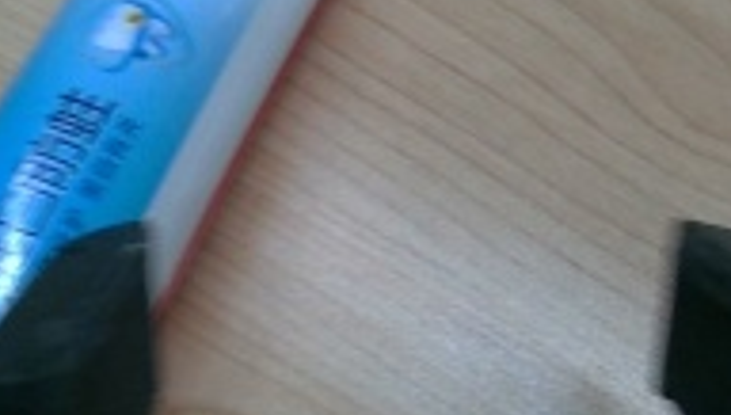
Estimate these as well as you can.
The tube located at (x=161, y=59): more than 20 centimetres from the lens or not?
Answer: No.
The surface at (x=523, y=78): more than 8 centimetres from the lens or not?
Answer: Yes.
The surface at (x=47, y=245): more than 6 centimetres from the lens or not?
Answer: Yes.
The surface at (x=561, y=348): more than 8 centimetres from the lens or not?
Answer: Yes.
